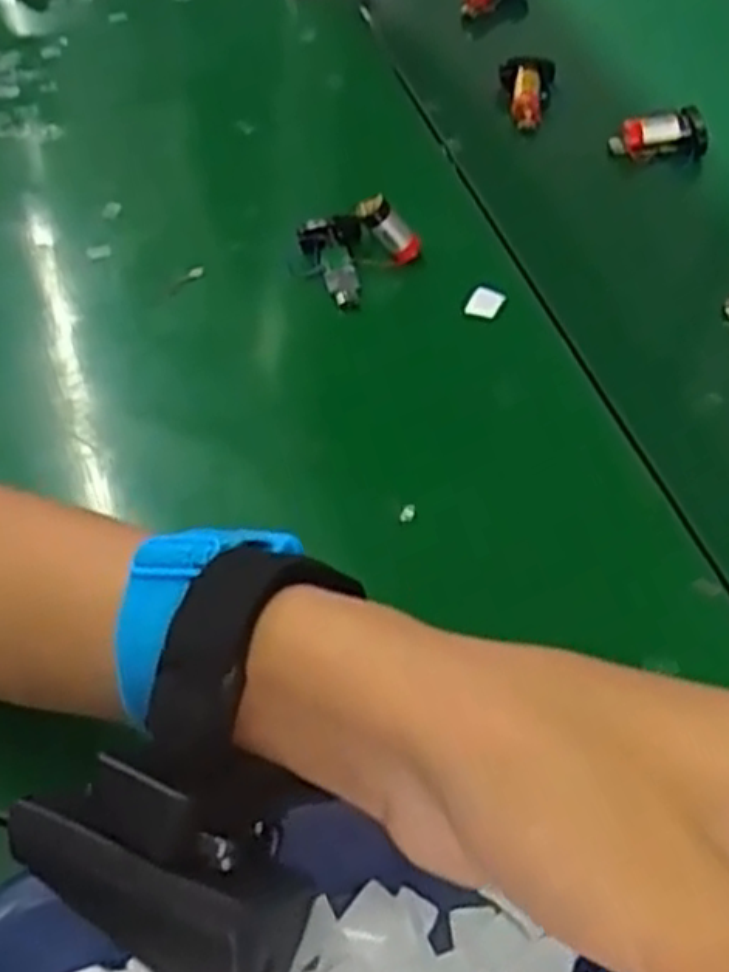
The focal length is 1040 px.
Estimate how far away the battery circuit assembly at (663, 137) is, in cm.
59.0
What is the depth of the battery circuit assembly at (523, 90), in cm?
62.5
